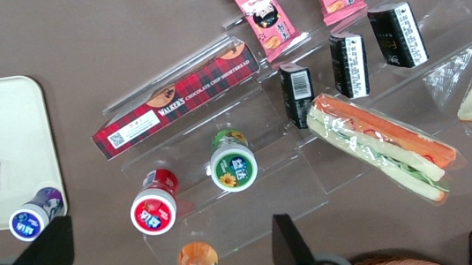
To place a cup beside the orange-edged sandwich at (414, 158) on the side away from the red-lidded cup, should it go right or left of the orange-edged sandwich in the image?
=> right
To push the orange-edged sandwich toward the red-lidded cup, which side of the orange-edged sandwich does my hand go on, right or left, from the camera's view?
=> right
